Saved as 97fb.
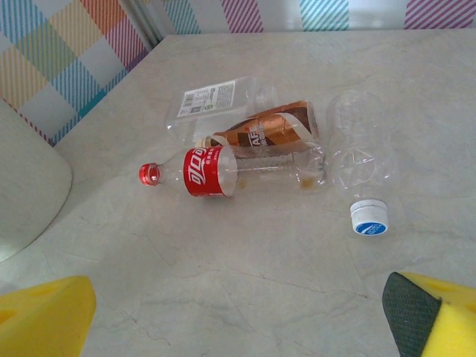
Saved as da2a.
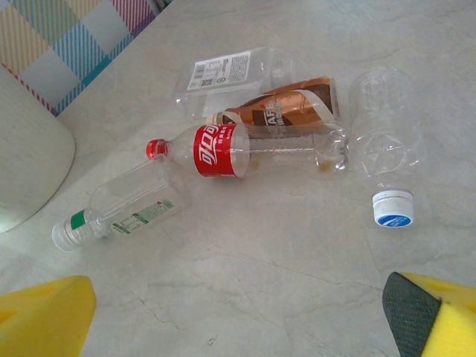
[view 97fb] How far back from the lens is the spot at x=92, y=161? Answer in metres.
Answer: Approximately 0.523 meters.
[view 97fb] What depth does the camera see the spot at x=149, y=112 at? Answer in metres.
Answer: Maybe 0.560 meters.
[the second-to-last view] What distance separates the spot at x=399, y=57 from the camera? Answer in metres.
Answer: The camera is 0.427 meters from the spot at x=399, y=57.
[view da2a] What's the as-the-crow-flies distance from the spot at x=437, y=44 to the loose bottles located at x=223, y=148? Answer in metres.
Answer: Roughly 0.311 meters.
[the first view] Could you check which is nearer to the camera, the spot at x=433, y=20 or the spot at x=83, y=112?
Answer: The closer one is the spot at x=433, y=20.
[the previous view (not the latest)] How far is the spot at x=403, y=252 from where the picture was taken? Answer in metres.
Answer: Maybe 0.270 meters.
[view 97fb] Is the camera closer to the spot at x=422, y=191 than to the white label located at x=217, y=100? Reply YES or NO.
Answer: YES
